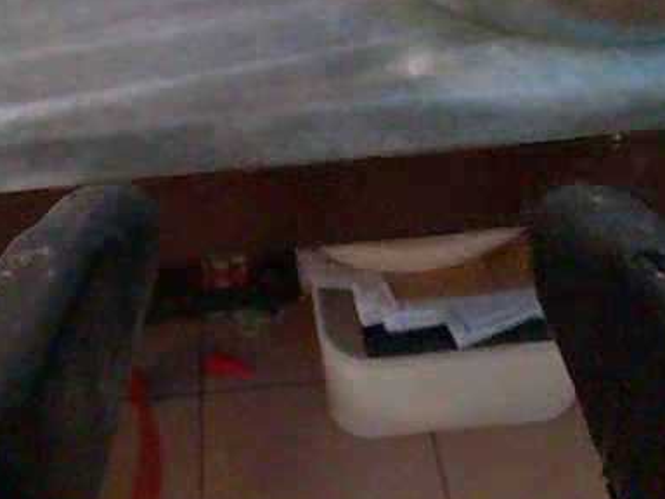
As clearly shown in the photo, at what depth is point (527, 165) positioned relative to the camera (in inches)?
6.77

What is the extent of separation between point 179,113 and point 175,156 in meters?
0.010

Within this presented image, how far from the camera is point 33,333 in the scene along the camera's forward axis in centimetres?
6.4

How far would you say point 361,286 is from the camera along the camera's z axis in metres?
0.657

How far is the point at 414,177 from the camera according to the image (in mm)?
171

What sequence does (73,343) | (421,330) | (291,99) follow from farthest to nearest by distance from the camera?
(421,330) > (291,99) > (73,343)

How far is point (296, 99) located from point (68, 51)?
0.061 meters

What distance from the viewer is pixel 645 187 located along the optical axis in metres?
0.183

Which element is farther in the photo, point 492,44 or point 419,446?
point 419,446

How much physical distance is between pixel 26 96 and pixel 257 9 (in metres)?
0.062

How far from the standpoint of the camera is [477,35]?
0.171 m

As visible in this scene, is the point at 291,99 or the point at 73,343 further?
the point at 291,99

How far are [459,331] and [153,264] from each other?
1.826 feet

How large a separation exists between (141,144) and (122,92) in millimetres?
15

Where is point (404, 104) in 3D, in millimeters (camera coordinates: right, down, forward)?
(16, -32, 157)

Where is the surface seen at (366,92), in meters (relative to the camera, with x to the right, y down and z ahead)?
(0.008, -0.035, 0.158)

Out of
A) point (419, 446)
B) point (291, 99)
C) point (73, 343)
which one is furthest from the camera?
point (419, 446)

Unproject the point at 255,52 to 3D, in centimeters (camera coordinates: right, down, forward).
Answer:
(-1.9, -4.8, 16.8)

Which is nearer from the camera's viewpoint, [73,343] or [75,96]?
[73,343]

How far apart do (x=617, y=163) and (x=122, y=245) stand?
0.133 meters

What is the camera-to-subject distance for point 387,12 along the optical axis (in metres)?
0.178

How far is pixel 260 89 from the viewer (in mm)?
158

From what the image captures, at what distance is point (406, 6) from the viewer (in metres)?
0.180
